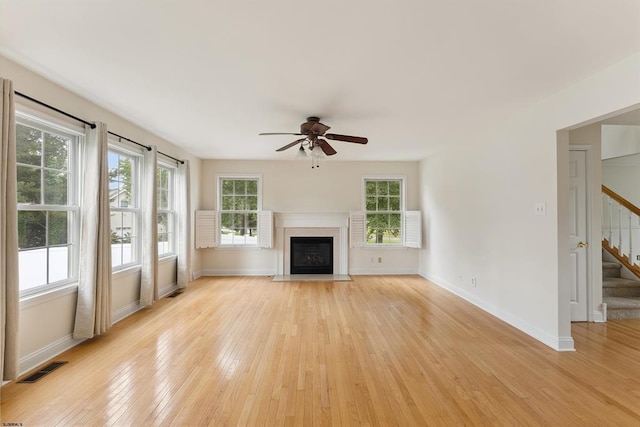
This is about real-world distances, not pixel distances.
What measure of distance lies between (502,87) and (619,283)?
3.46 meters

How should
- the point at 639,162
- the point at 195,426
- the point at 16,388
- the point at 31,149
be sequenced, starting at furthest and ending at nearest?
the point at 639,162, the point at 31,149, the point at 16,388, the point at 195,426

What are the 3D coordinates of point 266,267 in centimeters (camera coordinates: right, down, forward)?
(-115, 116, 662)

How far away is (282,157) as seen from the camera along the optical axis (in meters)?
6.20

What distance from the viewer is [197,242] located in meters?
6.23

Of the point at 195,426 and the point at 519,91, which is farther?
the point at 519,91

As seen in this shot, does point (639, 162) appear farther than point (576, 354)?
Yes

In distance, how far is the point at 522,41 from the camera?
208 centimetres

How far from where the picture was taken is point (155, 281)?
14.3ft

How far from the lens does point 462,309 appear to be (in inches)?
166

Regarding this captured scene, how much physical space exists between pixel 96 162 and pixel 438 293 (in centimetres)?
503

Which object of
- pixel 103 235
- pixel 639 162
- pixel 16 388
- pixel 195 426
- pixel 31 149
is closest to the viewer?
pixel 195 426

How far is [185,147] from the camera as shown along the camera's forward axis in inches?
213

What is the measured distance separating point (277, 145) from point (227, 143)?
0.82 metres

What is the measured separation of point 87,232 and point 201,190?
11.6 feet

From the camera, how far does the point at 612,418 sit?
1.94 metres

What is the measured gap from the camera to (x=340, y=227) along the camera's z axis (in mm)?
6602

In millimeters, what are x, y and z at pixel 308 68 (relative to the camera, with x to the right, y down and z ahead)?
(-93, -1176, 2498)

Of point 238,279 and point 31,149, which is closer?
point 31,149

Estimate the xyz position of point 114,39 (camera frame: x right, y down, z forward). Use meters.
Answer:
(-1.40, -1.18, 2.09)

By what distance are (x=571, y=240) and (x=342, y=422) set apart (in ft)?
11.5

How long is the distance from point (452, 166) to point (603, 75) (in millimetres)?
2708

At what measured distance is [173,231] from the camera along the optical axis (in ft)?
17.7
